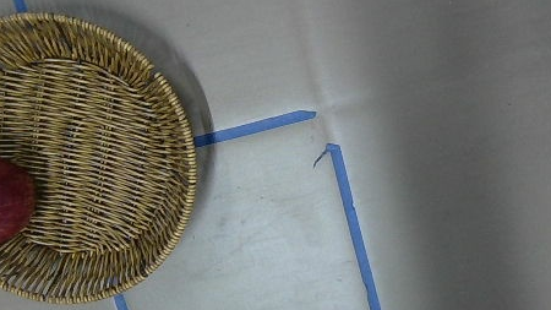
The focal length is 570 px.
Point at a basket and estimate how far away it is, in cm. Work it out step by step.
Location: (54, 96)
Edges: (73, 18), (73, 302)
Apparent size = 302 - 18 = 284 px
True size ≈ 24.3 cm
Distance = focal length * true size / apparent size = 570 * 24.3 / 284 = 48.8 cm
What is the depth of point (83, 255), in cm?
50.9
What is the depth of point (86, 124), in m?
0.490
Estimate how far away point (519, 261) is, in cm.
54.1
